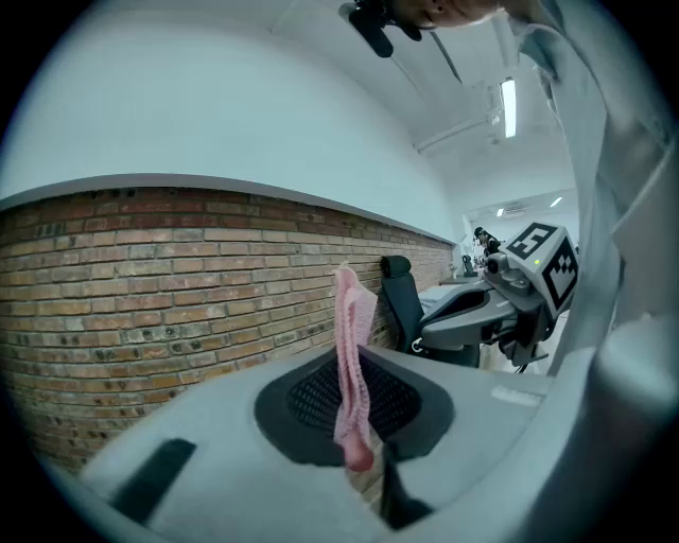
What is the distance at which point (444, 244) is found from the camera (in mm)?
2629

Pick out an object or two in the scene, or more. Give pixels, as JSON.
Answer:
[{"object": "cloth", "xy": [349, 340]}]

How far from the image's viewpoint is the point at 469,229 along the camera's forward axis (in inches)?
133.46

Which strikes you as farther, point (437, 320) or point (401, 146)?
point (401, 146)

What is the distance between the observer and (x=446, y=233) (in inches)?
89.83

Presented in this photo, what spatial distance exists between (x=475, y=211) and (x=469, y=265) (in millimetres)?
1270

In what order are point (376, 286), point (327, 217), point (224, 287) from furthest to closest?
point (376, 286)
point (327, 217)
point (224, 287)

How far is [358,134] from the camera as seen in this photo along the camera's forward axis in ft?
3.31

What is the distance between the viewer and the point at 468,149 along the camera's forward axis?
6.838ft

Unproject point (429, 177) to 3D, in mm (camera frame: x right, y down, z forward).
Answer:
(1325, -1423, 2115)

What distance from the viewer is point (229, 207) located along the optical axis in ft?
1.87

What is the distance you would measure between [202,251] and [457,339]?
0.76 meters

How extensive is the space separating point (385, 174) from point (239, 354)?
1497 mm

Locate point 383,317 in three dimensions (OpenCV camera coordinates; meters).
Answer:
(0.305, 0.372, 1.177)

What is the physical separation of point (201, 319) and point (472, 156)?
4263 mm

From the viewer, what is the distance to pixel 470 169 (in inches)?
95.91

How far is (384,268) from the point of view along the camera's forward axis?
1.25m

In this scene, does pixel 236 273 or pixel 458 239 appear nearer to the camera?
pixel 236 273
